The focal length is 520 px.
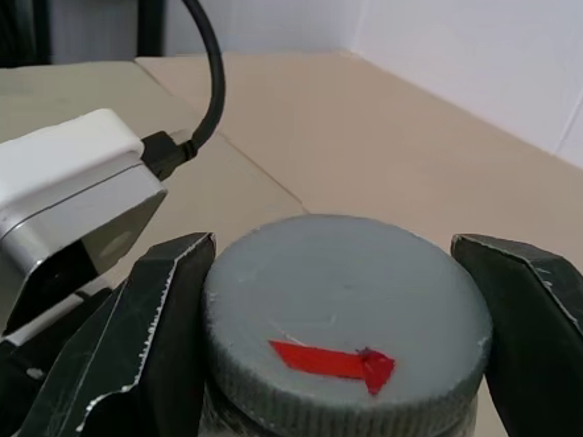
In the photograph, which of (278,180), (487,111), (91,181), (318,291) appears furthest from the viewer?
(487,111)

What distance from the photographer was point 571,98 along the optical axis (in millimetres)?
639

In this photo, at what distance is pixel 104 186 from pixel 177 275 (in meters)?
0.057

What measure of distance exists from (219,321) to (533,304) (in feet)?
0.146

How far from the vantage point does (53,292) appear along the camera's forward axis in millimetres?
130

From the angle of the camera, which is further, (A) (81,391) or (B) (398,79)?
(B) (398,79)

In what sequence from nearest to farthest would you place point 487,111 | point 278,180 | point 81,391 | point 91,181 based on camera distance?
point 81,391 < point 91,181 < point 278,180 < point 487,111

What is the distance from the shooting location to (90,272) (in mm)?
139

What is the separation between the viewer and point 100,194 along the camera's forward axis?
4.83 inches

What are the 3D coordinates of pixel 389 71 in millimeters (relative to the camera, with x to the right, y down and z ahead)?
(161, -241, 841)

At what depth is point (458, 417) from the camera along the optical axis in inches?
2.93

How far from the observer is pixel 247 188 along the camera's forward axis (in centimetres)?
45.0

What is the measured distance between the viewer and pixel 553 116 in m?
0.663

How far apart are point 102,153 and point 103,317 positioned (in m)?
0.065

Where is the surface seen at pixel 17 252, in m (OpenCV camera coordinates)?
(-0.056, 0.007, 0.107)

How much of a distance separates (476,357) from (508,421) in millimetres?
13

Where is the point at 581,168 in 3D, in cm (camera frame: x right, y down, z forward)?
(36.7, -6.4, 64.9)

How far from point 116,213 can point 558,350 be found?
0.097m

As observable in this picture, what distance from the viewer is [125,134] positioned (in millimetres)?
130

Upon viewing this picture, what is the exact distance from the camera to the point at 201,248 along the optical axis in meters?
0.091

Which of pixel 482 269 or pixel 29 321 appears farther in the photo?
pixel 29 321

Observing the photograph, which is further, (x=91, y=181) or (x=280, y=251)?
(x=91, y=181)
